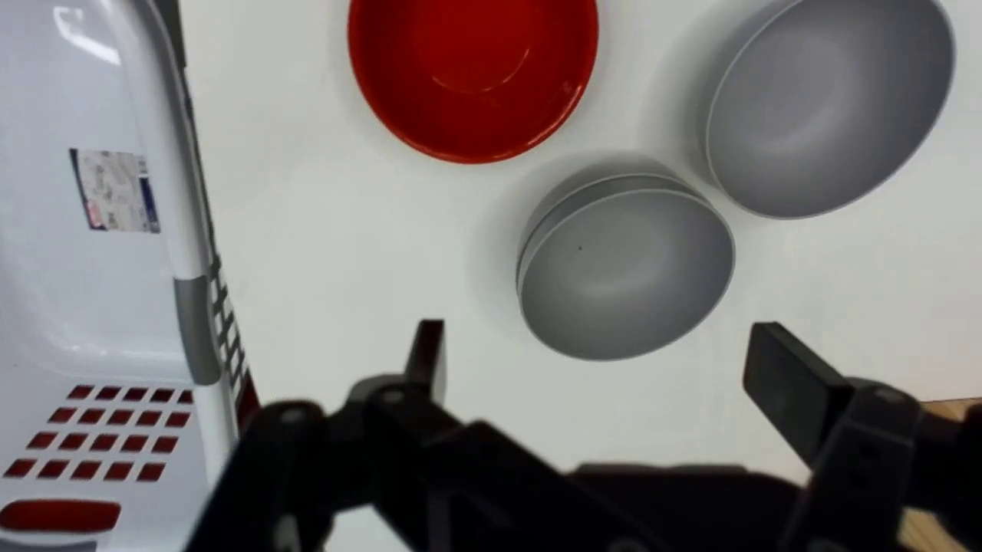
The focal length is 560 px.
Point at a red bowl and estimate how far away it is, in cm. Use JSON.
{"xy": [472, 66], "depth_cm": 42.6}
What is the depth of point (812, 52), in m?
0.43
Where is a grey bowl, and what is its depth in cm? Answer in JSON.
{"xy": [629, 255], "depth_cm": 51.0}
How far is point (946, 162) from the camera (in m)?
0.49
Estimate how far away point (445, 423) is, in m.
0.10
